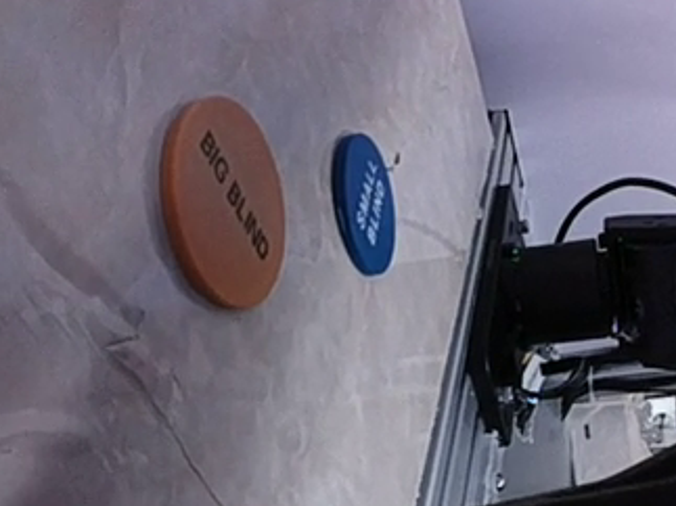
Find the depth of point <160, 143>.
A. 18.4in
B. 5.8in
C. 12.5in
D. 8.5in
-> B
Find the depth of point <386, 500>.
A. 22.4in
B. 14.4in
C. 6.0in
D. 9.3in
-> D
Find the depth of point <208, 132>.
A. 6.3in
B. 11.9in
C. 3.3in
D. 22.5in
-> A
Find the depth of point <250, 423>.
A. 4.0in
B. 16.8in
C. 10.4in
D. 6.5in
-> D
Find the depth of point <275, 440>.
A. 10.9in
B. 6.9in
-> B
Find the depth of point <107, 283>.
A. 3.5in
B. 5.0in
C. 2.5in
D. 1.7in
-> B
